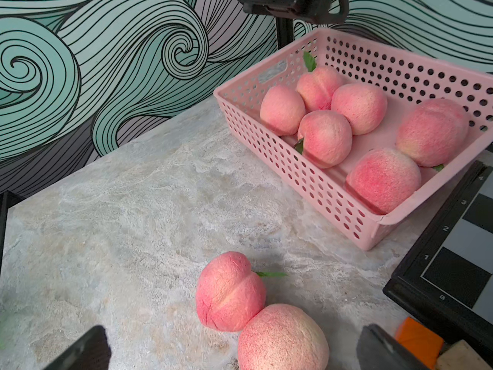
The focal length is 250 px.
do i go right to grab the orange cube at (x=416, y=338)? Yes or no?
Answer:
Yes
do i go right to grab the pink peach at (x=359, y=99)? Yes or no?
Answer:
Yes
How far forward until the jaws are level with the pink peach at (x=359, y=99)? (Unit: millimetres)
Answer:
322
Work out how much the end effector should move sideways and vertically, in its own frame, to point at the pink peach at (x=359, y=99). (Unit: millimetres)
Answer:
184 to the right and 38 up
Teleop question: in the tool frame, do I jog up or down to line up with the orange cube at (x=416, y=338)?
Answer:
down
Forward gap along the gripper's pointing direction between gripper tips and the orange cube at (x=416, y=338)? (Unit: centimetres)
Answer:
8.6
